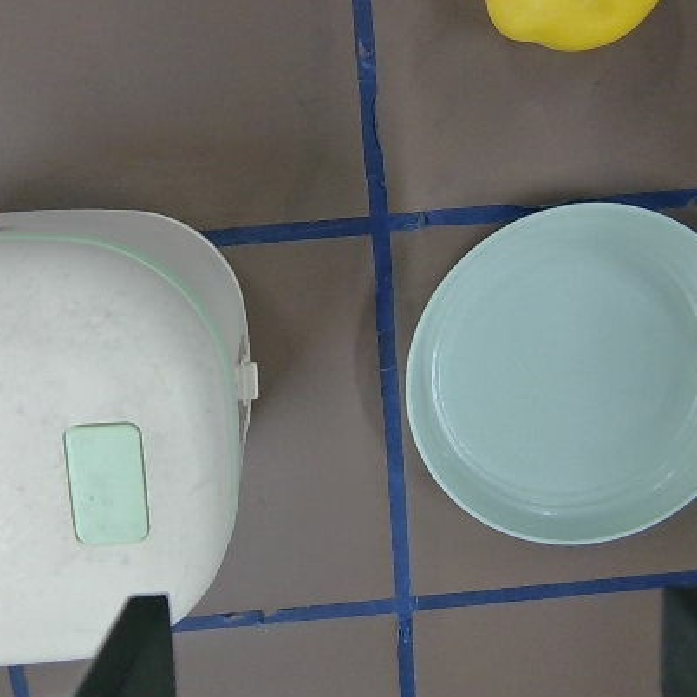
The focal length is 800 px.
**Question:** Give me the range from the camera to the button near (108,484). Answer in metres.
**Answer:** 0.280

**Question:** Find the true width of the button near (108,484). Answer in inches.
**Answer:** 1.0

